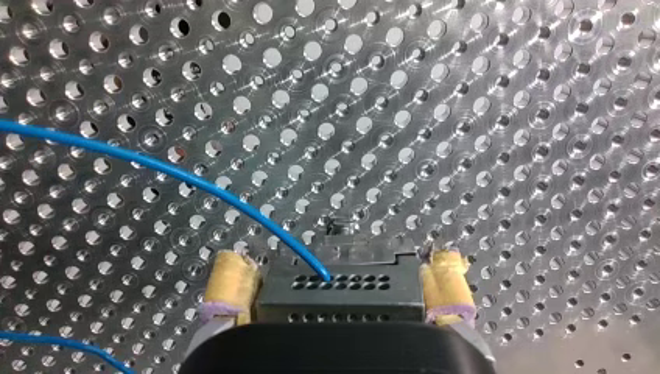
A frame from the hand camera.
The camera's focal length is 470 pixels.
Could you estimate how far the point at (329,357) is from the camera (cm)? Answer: 8.0 centimetres
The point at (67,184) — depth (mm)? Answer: 248 millimetres
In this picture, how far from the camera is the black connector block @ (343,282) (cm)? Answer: 10.3 centimetres
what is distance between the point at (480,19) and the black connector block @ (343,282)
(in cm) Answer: 16.8 centimetres
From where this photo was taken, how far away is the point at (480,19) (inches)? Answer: 8.6 inches
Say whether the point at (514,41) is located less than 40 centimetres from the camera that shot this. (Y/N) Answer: Y
